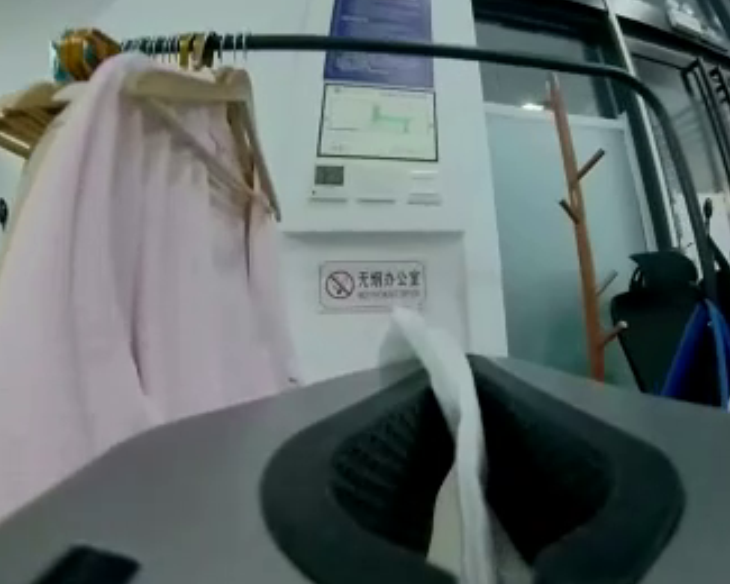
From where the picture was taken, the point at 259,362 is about 50.7 centimetres away.
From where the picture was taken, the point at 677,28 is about 107.3 centimetres away.
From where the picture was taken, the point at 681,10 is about 104.2 centimetres away.
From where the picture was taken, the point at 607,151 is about 118.7 centimetres away.
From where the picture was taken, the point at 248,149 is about 47.7 centimetres away.
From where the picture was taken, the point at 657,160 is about 106.7 centimetres away.
